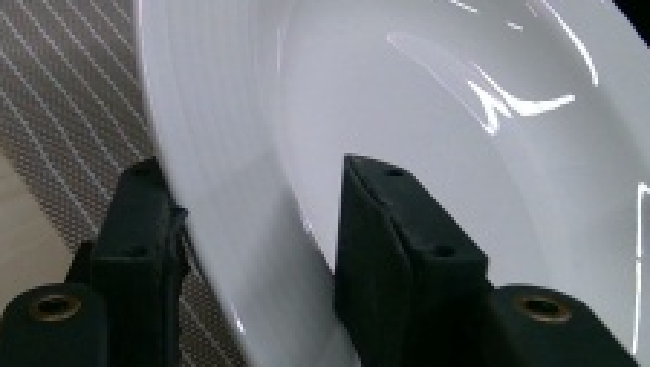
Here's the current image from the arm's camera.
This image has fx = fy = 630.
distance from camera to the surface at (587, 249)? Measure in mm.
213 mm or so.
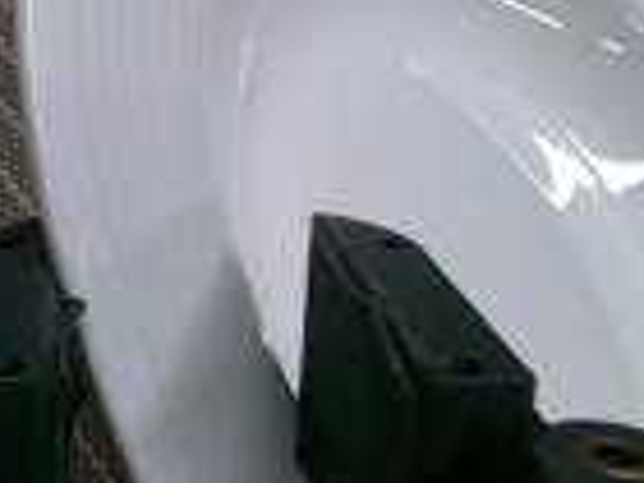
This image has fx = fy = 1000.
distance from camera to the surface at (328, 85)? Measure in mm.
186 mm or so.
